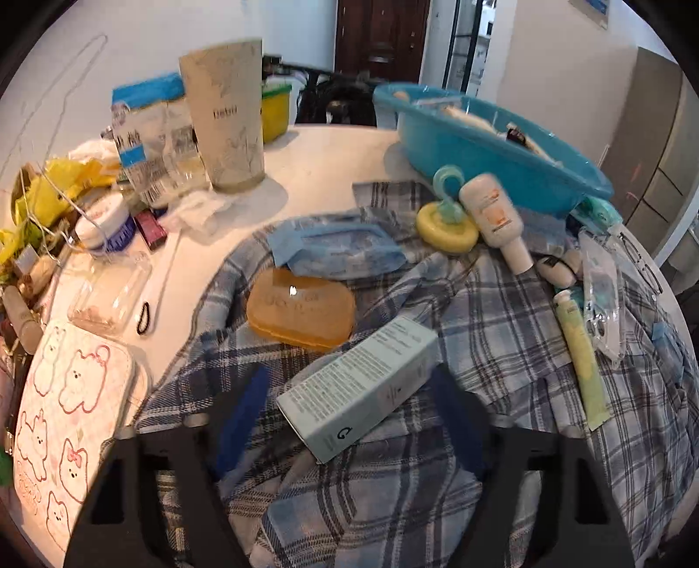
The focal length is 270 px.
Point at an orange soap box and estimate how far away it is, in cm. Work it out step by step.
Position in the image: (300, 308)
Opposite edges: (248, 296), (354, 324)
Apparent size = sqrt((354 - 248)^2 + (324 - 296)^2) = 110 px
Physical size: about 6.2 cm
Distance from the camera = focal length * physical size / apparent size = 270 * 6.2 / 110 = 15.2 cm
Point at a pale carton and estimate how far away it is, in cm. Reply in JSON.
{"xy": [361, 389], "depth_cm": 10.0}
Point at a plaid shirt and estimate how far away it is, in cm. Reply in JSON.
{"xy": [385, 494], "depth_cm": 9.9}
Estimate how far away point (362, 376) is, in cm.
10.4
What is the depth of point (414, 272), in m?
0.176
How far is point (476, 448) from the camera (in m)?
0.061
